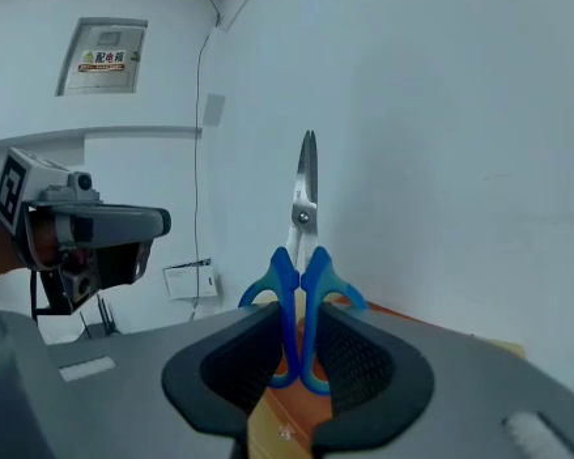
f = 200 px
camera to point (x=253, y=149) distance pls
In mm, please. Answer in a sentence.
As far as I can tell, point (x=253, y=149) is 756 mm from the camera.

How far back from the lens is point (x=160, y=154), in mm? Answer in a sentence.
The z-distance from the camera to point (x=160, y=154) is 967 mm.

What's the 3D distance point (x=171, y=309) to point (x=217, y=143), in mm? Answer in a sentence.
Taking depth into account, point (x=171, y=309) and point (x=217, y=143) are 1020 mm apart.

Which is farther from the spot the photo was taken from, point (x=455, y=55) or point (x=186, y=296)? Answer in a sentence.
In this photo, of point (x=455, y=55) and point (x=186, y=296), the more distant one is point (x=186, y=296).

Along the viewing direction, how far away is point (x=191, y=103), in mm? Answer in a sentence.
From where the picture was taken, point (x=191, y=103) is about 961 mm away.

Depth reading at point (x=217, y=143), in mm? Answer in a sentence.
The picture puts point (x=217, y=143) at a depth of 1036 mm.

